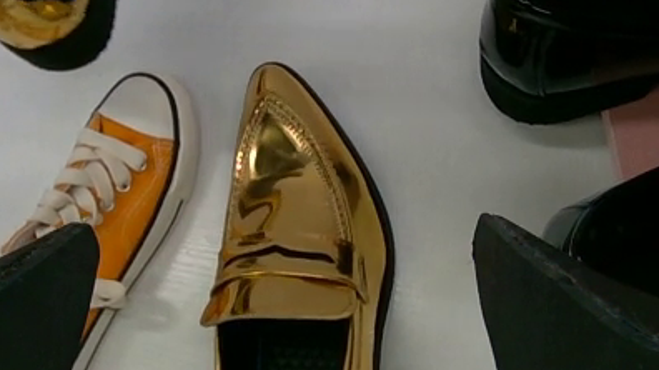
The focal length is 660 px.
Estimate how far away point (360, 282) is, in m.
0.36
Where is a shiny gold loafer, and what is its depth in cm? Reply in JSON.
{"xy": [300, 294], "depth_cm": 34.0}
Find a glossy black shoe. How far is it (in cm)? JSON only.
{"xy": [581, 32], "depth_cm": 31.6}
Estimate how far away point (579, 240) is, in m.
0.27
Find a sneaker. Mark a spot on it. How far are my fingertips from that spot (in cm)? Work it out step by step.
Where the fingertips would meet: at (282, 235), depth ~ 14.9 cm
Sneaker: at (127, 179), depth ~ 43.1 cm
Ahead = object depth - fingertip depth = 43.1 - 14.9 = 28.2 cm
Right of the fingertips ~ -11.2 cm
Down from the fingertips ~ 0.0 cm
Total distance = sqrt(ahead**2 + right**2 + down**2) = sqrt(28.2**2 + (-11.2)**2 + 0.0**2) = 30.3 cm
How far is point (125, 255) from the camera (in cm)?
42.6
